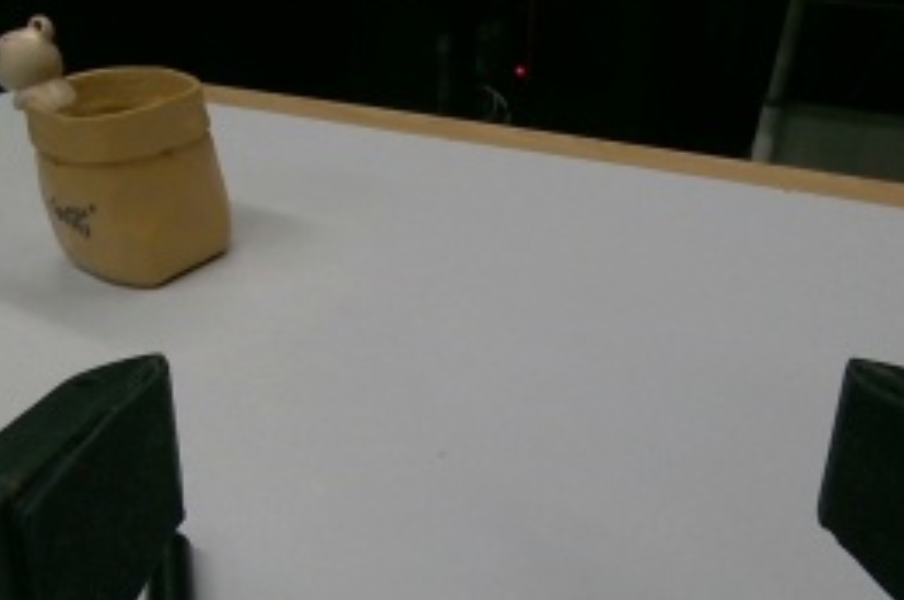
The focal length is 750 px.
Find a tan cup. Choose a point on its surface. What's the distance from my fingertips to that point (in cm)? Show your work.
Where the fingertips would meet: pixel (492, 405), depth ≈ 11.2 cm
Tan cup: pixel (132, 184), depth ≈ 30.5 cm
Ahead = object depth - fingertip depth = 30.5 - 11.2 = 19.3 cm
Right of the fingertips ≈ -13.1 cm
Down from the fingertips ≈ -7.9 cm
Distance = sqrt(ahead^2 + right^2 + down^2) = sqrt(19.3^2 + (-13.1)^2 + (-7.9)^2) = 24.6 cm
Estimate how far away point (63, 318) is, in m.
0.312
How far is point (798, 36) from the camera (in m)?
1.467
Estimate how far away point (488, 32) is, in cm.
195.0
